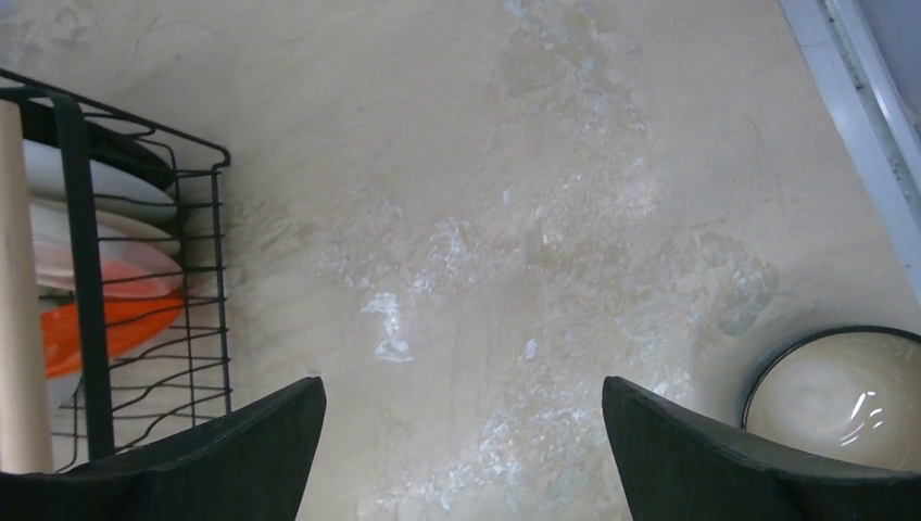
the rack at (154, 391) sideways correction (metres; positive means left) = +0.30
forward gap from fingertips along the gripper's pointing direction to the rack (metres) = 0.17
